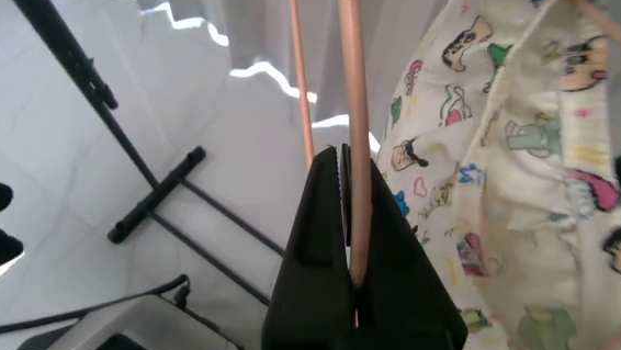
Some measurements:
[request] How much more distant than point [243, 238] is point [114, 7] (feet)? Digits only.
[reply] 1.2
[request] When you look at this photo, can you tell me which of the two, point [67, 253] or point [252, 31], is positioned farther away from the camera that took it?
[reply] point [252, 31]
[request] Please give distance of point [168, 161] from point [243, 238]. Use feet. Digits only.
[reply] 1.2
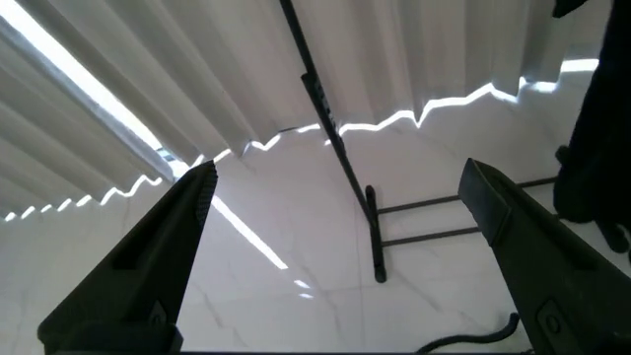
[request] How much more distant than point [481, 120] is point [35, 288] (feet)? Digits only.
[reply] 0.9
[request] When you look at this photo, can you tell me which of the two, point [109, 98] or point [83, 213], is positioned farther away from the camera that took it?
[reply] point [83, 213]
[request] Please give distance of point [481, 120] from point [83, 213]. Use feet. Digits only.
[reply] 7.1
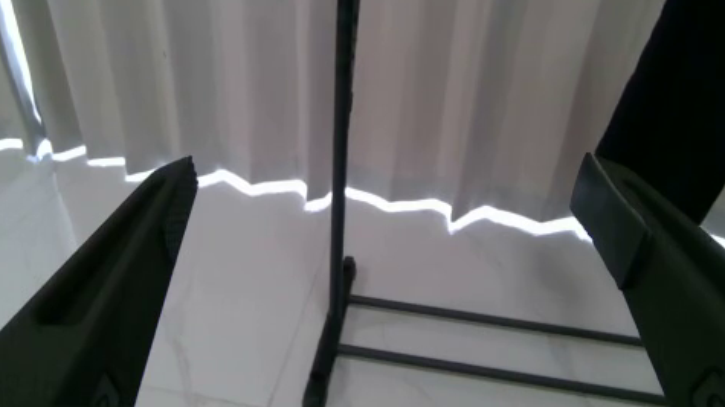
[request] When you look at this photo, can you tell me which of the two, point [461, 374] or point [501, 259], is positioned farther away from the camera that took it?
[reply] point [501, 259]
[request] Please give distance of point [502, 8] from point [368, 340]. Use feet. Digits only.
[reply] 2.8
